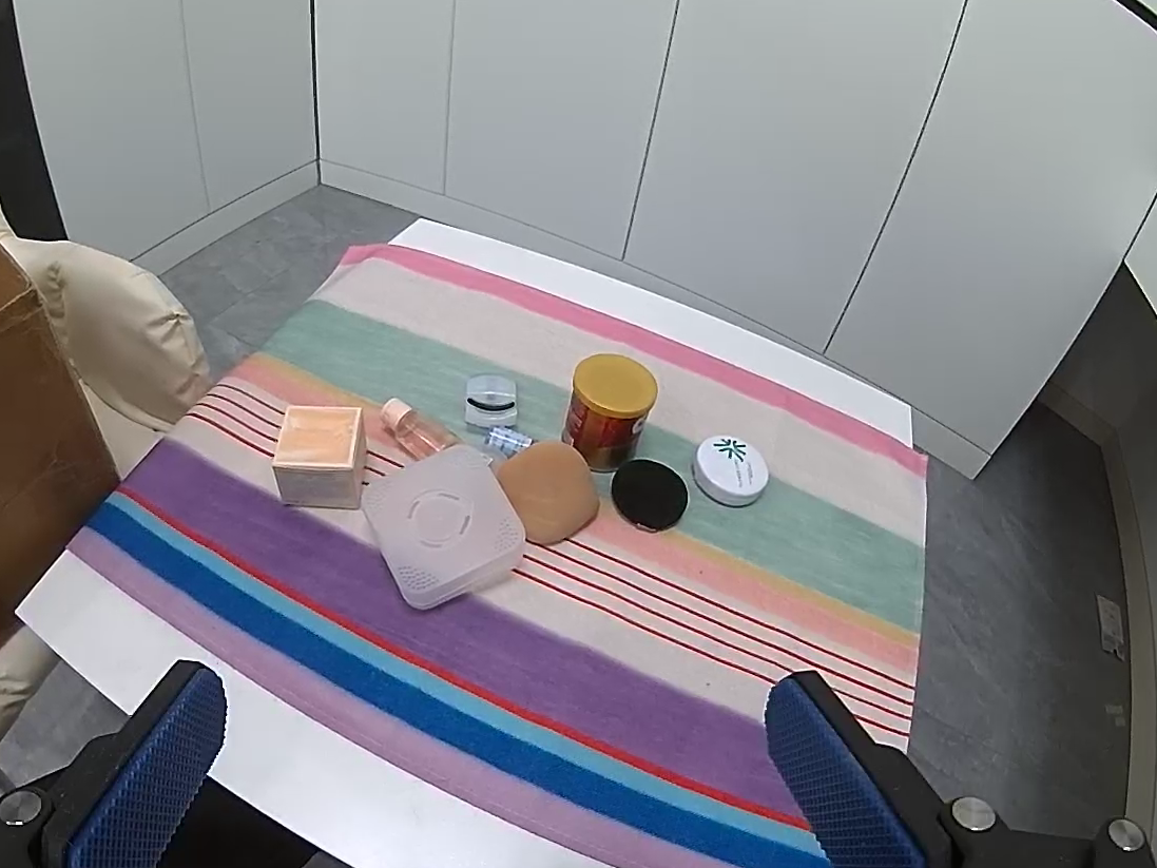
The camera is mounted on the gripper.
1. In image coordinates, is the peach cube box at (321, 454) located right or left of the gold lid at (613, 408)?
left
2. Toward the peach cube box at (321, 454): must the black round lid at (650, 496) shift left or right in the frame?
left
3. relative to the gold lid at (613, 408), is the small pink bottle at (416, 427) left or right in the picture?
left
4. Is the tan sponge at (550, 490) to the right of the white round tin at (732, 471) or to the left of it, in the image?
left
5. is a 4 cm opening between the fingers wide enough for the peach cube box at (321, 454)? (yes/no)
no
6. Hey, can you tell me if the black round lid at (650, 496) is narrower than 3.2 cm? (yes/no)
no
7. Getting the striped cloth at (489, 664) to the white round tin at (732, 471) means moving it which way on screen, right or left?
right
